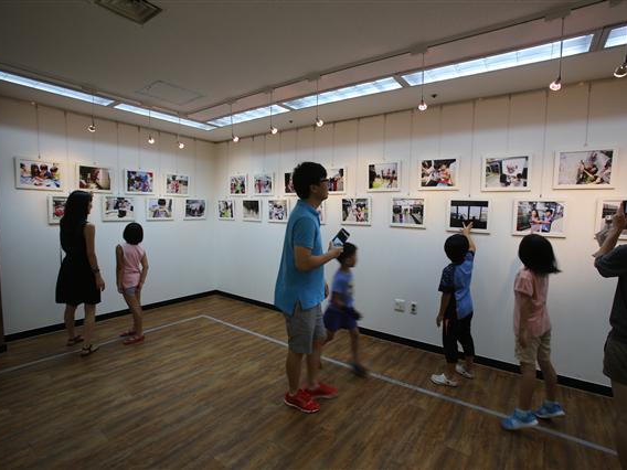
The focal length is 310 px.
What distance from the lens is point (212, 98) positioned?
371 centimetres

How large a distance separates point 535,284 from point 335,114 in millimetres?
2986

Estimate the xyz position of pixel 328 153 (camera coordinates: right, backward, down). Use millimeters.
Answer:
(219, -4531, -1172)

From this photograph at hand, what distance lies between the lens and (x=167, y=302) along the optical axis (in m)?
5.42

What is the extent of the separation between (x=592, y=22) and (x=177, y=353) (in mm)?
4627

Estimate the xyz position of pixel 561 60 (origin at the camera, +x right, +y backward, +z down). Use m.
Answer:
(1.96, -2.44, -1.38)

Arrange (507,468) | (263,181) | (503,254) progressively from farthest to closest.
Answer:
(263,181) → (503,254) → (507,468)

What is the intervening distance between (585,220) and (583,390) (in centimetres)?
159

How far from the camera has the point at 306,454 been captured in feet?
6.94

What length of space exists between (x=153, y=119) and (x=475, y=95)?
421 centimetres

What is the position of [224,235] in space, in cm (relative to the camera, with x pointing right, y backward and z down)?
(-168, -601, 1)

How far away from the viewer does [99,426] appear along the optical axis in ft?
7.87

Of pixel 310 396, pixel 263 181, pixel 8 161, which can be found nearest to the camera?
pixel 310 396

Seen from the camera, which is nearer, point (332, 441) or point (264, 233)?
point (332, 441)

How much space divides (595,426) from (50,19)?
16.3 ft

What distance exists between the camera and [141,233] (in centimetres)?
390

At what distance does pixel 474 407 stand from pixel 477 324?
100 cm

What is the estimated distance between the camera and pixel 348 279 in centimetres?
290

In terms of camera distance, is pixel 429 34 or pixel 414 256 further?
pixel 414 256

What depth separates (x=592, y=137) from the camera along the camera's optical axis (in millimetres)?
2816

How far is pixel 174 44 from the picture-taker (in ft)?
8.22

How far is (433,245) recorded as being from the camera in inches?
143
